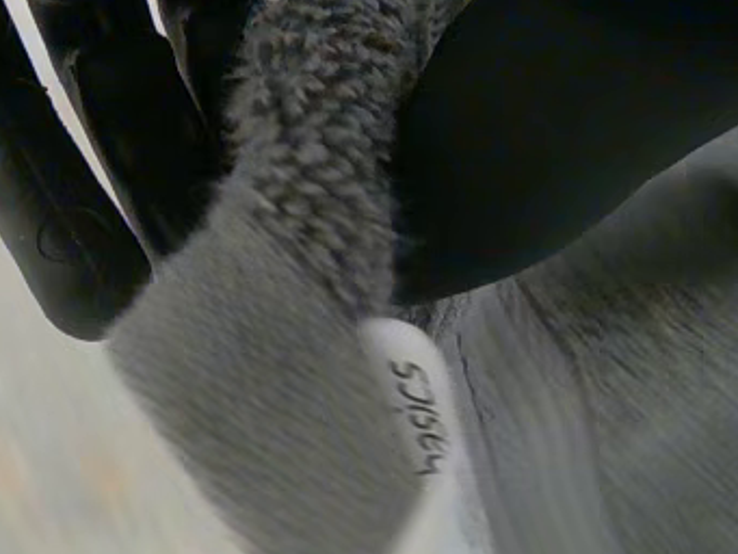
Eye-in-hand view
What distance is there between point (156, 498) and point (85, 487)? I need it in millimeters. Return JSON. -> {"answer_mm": 45}
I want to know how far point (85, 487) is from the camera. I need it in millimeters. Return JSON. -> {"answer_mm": 522}
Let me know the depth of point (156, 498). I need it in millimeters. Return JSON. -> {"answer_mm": 528}
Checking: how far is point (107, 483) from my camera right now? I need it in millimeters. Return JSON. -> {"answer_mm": 525}
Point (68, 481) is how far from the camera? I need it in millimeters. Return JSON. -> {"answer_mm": 521}
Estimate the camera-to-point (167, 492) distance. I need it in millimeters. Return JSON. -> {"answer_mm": 531}
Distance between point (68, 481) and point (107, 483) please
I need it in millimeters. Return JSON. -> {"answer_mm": 24}
